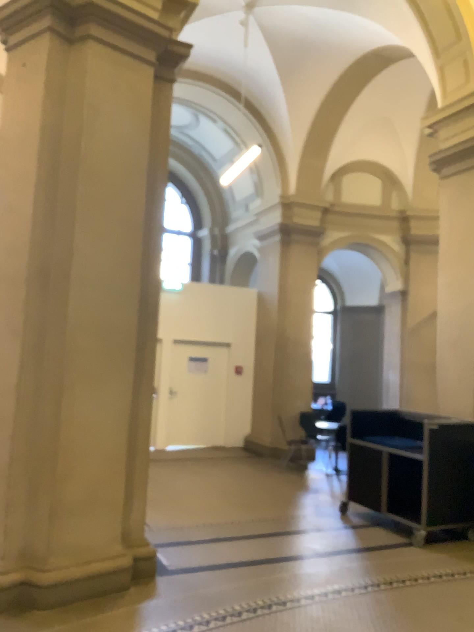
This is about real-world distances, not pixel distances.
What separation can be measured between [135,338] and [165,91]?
6.84 feet

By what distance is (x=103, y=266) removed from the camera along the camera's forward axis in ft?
12.8

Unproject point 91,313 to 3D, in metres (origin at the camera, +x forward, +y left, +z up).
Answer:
(3.83, 1.04, -0.03)

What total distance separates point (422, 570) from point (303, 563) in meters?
0.97

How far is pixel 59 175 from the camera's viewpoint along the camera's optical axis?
3.78 m

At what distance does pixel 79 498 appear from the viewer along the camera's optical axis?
3.70 m

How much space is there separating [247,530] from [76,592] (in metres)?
1.84

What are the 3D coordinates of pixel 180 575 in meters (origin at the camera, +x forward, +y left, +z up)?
(4.01, 0.42, -2.00)

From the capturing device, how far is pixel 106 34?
3.93 meters

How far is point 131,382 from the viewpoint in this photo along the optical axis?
400 centimetres

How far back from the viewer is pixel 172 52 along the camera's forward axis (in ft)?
14.3

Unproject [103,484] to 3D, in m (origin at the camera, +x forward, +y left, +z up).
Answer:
(3.84, 0.95, -1.26)

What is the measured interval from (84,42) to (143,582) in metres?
3.94

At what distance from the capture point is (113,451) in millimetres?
3916

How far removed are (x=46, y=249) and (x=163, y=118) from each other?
58.5 inches

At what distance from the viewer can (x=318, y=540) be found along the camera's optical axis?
192 inches

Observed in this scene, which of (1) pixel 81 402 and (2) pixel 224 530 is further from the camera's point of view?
(2) pixel 224 530

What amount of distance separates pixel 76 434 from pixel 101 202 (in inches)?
65.9

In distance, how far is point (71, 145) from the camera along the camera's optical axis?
3.79 metres
